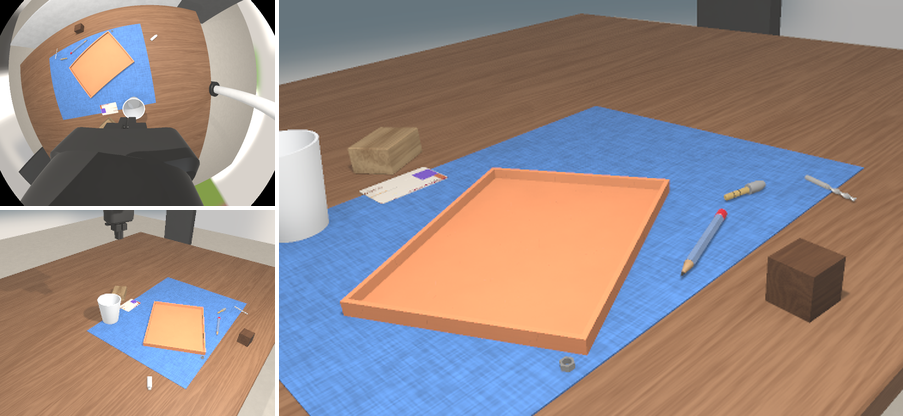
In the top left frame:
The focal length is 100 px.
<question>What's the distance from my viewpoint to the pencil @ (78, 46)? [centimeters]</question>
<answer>Its depth is about 35.4 centimeters.</answer>
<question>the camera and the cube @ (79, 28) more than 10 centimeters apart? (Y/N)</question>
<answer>Y</answer>
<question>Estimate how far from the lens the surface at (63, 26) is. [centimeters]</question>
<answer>Depth: 45.2 centimeters.</answer>
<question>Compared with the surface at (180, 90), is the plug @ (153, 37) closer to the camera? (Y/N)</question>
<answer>Y</answer>
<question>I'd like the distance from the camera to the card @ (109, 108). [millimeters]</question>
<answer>Close to 452 millimeters.</answer>
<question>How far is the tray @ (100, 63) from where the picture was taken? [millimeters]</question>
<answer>Roughly 392 millimeters from the viewpoint.</answer>
